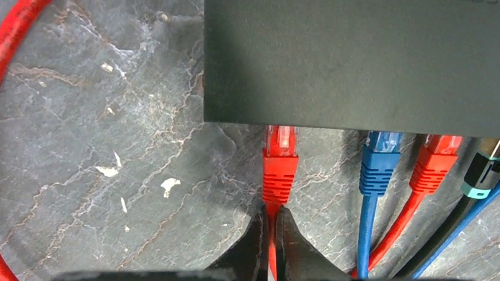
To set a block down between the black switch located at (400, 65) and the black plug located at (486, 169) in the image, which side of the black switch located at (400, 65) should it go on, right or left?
right
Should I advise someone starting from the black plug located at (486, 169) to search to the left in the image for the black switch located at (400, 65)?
yes
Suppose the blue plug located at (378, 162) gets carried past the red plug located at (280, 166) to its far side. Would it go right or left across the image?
left
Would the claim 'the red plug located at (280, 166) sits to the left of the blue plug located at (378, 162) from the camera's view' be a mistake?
no
